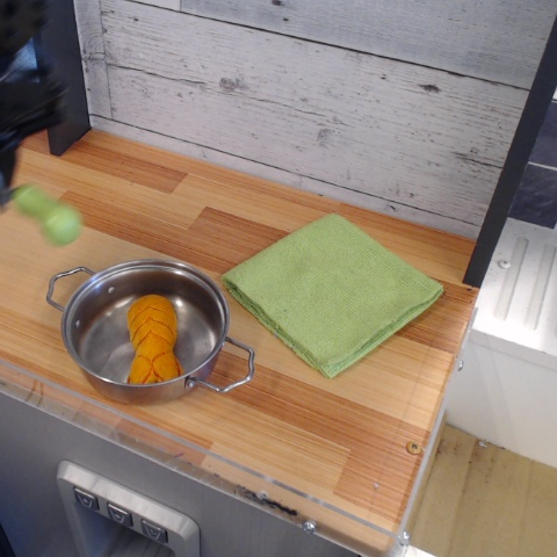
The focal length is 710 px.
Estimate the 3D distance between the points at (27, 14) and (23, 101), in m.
0.07
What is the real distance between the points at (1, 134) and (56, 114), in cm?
3.7
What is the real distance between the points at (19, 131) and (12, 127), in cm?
0.5
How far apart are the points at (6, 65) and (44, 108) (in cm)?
7.1
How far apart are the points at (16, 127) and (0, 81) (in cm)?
5.8
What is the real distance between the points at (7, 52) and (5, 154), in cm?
8.3
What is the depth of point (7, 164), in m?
0.41
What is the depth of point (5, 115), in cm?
37.7
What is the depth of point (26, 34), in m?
0.34
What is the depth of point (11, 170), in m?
0.42
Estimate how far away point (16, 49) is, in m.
0.34
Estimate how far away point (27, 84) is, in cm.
39.6
